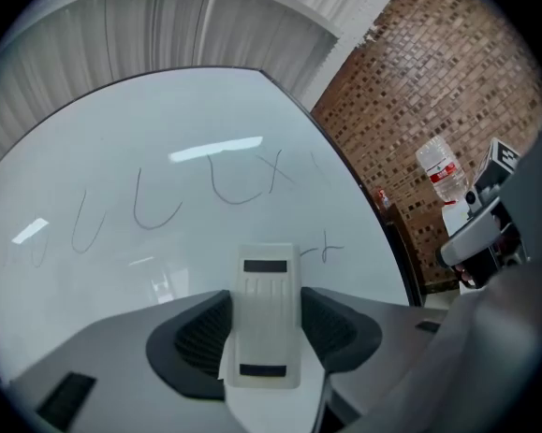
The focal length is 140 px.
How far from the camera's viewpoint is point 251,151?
0.615ft

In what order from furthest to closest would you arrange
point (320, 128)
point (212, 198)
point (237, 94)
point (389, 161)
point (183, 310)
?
point (389, 161)
point (320, 128)
point (237, 94)
point (212, 198)
point (183, 310)

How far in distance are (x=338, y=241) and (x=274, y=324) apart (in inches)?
5.15

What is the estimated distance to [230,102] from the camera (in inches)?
8.73

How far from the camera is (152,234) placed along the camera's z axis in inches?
4.41

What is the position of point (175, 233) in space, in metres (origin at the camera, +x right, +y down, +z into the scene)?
(-0.093, 0.016, 0.121)

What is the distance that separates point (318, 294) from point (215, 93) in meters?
0.37

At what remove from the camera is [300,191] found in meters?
0.19

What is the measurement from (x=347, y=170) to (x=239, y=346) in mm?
307

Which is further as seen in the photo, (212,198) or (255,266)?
(212,198)

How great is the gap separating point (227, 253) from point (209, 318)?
0.215 feet

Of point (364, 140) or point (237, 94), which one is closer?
point (237, 94)

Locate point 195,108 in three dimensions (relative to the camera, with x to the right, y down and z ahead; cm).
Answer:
(-12.9, -18.9, 19.0)

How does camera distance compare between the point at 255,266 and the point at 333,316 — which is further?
the point at 255,266

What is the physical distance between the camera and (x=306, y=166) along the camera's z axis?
0.693 feet

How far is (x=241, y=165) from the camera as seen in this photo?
17.3cm

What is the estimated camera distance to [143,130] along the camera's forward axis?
145 millimetres

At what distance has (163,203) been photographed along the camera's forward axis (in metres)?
0.13

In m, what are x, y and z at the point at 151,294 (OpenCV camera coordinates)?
(-0.107, 0.071, 0.094)

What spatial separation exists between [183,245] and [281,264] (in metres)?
0.09

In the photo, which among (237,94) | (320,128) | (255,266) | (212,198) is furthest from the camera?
(320,128)

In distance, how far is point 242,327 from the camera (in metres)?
0.10

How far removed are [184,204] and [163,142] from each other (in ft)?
0.34
